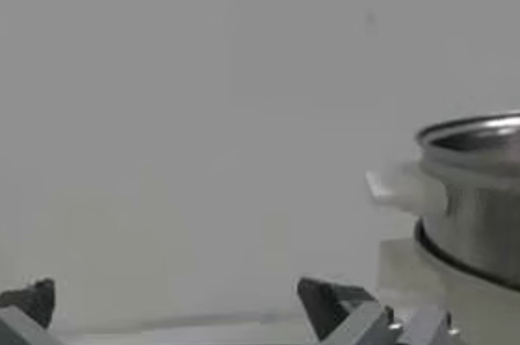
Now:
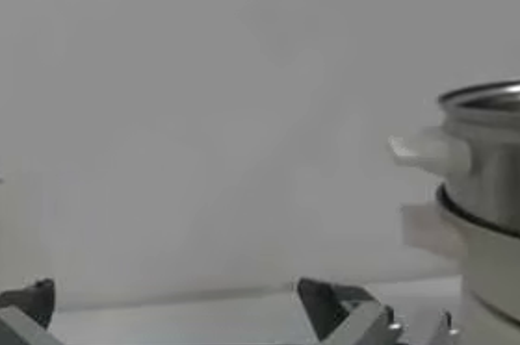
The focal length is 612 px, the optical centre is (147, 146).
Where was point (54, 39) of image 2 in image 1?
[38, 63]
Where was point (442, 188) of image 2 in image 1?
[420, 225]
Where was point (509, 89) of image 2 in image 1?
[489, 124]
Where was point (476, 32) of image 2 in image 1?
[458, 63]
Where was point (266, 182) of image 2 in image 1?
[248, 209]
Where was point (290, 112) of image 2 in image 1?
[273, 139]
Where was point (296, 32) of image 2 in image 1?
[280, 60]
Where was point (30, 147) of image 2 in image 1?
[12, 170]
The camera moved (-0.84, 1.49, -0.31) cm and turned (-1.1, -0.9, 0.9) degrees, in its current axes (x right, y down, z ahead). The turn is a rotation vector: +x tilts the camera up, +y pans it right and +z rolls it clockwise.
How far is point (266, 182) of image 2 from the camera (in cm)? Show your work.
In image 1: (248, 209)
Lens distortion: small
With the camera's turn undone = (248, 209) rotated by (1.1, 0.9, -0.9) degrees = (259, 196)
Parallax in y = 196 - 182 = 14 px
Pixels from centre = 196 - 146 = 50 px
Depth = (focal length × move down - pixels from centre × move ahead) / parallax = (612 × 1.49 - 50 × (-0.31)) / 14 = (911.88 - (-15.5)) / 14 = 927.38 / 14 = 66.2 cm
